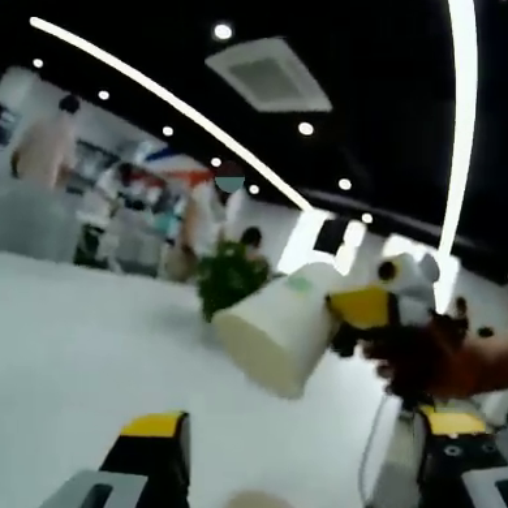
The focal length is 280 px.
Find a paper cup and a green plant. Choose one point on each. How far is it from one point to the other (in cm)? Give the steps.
Paper cup: pixel (276, 334), depth ≈ 14.5 cm
Green plant: pixel (231, 275), depth ≈ 74.2 cm
Gap in the image plane ≈ 18.4 cm
Depth gap = 74.2 − 14.5 = 59.7 cm
Straight-line distance = √(gap in the image plane² + depth gap²) = √(18.4² + 59.7²) = 62.5 cm
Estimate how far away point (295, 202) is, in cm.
547.7
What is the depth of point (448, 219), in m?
3.323
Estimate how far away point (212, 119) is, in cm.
316.8
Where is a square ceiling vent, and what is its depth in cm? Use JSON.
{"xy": [262, 69], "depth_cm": 167.8}
